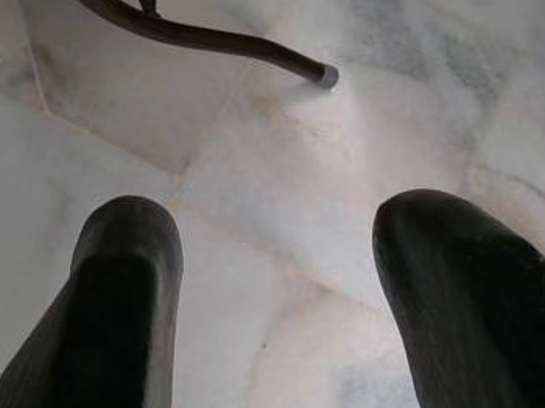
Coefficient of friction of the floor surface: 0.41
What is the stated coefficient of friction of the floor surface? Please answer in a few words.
0.41
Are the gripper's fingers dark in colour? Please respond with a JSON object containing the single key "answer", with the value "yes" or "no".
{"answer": "yes"}
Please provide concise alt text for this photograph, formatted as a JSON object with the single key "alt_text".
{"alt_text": "Two dark gripper fingers above a pale, marble-like tiled floor, with a curved dark bar at the top."}
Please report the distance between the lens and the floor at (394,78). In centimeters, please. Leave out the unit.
77.0
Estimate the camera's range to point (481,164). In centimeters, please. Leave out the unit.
76.0
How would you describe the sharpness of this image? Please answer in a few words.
Somewhat soft and lacking fine detail
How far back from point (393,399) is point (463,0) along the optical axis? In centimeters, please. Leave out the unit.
15.3
